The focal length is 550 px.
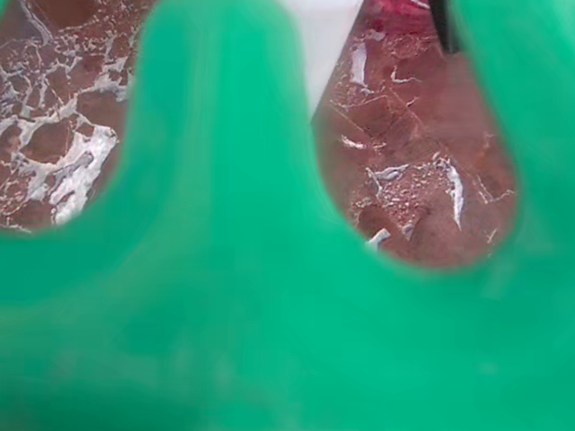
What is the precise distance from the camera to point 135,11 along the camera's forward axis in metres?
0.307

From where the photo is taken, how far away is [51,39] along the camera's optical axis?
281mm

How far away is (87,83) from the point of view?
0.896 ft

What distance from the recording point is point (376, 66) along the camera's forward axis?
1.092 ft

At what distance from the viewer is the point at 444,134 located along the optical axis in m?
0.320

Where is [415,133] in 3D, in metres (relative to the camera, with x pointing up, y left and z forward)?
(0.044, -0.065, 0.316)

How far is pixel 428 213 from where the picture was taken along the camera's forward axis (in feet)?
0.961

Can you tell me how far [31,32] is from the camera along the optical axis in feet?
0.913

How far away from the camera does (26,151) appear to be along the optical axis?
24.6cm

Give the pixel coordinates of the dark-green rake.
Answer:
(206, 278)
